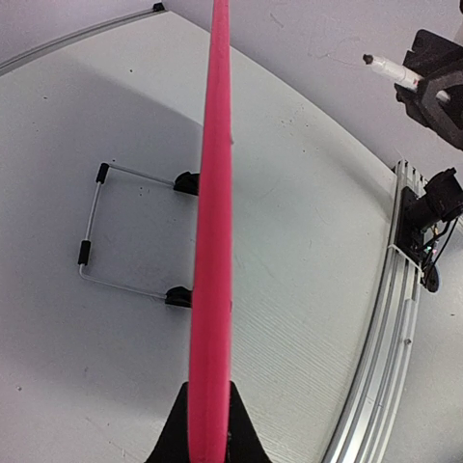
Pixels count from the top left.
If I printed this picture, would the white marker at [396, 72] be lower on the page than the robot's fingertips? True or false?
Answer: False
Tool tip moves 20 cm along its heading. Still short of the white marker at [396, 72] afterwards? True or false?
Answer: False
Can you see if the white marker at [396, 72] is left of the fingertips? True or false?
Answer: False
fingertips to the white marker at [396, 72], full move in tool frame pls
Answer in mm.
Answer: Right: 84 mm, up: 97 mm, forward: 79 mm
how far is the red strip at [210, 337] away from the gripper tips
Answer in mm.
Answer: About 54 mm
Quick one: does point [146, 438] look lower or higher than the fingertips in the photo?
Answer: Lower
